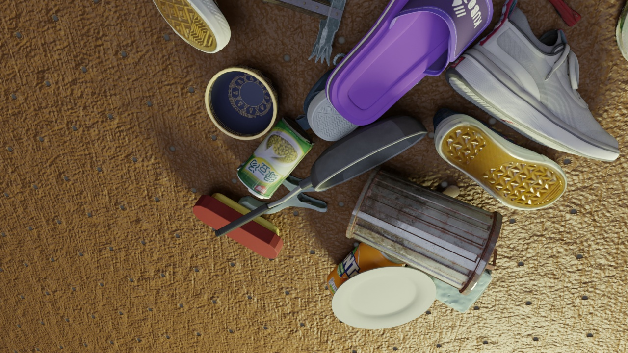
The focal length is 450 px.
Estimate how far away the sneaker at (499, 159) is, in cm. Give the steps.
Opposite edges: (432, 119), (565, 190)
Actual size across the view ≈ 21.7 cm
Size in pixels = √((565 - 432)² + (190 - 119)²) = 151 px
Depth = focal length × actual size / size in pixels = 450 × 21.7 / 151 = 64.7 cm
